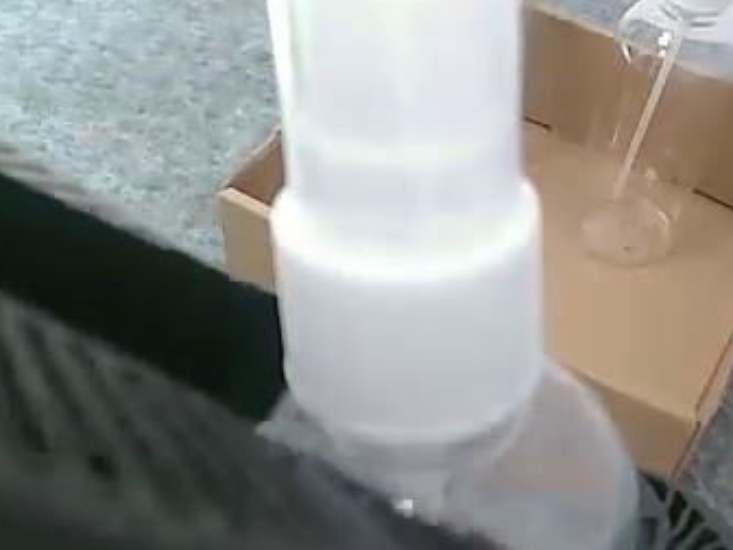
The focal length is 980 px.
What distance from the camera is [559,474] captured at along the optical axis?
0.105 m

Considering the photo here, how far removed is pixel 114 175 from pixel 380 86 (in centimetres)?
32.4

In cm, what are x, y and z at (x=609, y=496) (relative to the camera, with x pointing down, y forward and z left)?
(2.5, 10.9, -2.7)

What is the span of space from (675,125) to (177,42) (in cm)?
21.2

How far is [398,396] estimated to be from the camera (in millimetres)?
86

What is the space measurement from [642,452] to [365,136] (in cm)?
22.5

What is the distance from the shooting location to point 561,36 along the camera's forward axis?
0.384 m

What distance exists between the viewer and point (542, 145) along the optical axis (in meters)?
0.380

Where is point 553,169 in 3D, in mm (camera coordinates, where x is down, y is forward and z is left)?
(-41, 371, -71)

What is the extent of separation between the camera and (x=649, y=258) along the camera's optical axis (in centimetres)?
34.0

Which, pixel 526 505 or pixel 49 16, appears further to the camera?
pixel 49 16

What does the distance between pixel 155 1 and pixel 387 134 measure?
0.399 m

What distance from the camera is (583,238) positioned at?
0.345m

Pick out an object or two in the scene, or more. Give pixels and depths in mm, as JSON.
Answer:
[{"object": "bottle", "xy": [494, 437], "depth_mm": 95}]

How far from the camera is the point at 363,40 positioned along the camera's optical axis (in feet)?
0.235

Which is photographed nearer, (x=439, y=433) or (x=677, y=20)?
(x=439, y=433)

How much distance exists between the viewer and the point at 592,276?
1.097 ft

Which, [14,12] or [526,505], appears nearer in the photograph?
[526,505]
